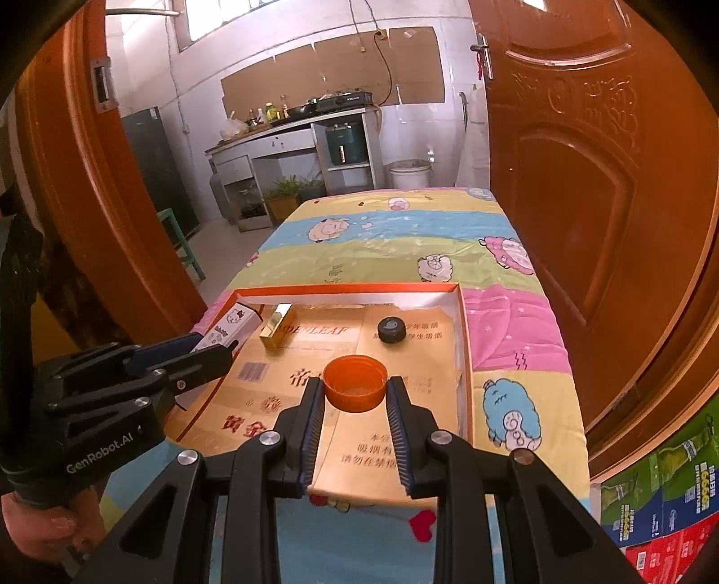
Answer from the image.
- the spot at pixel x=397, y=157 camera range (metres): 1.845
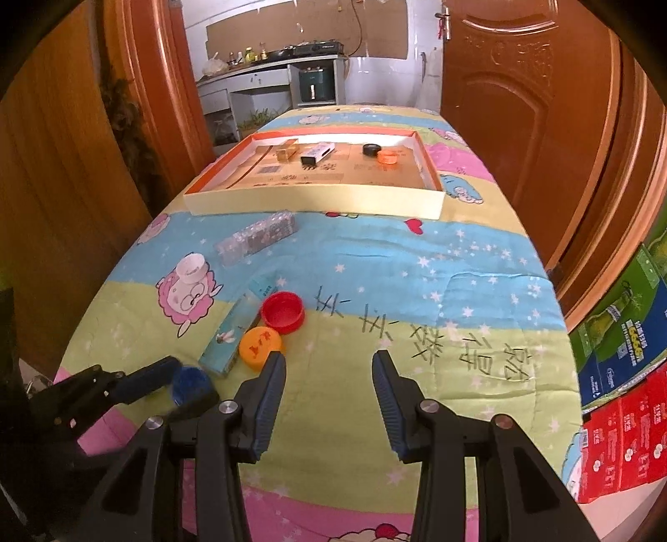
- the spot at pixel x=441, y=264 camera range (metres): 0.202
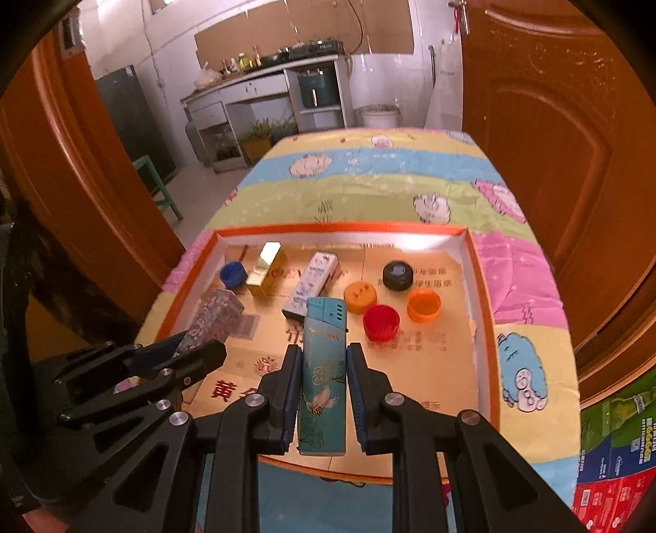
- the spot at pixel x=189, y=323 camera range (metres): 0.248
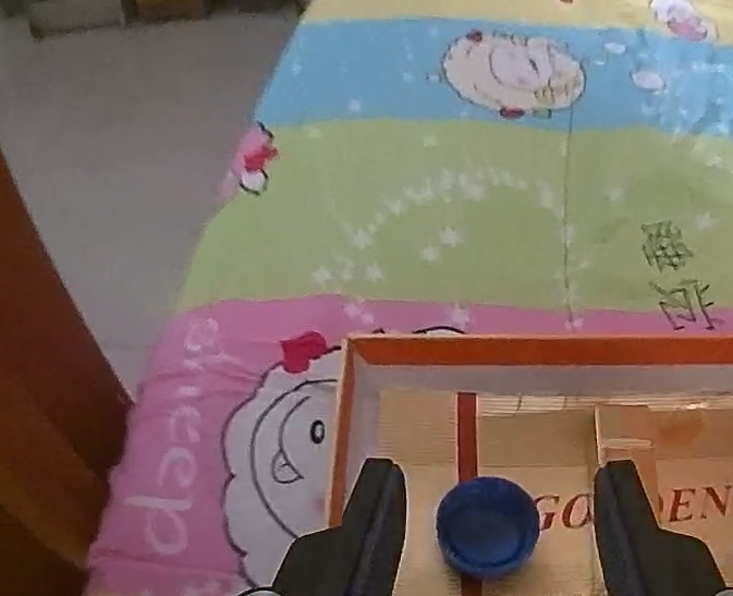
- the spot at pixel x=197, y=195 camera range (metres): 1.189
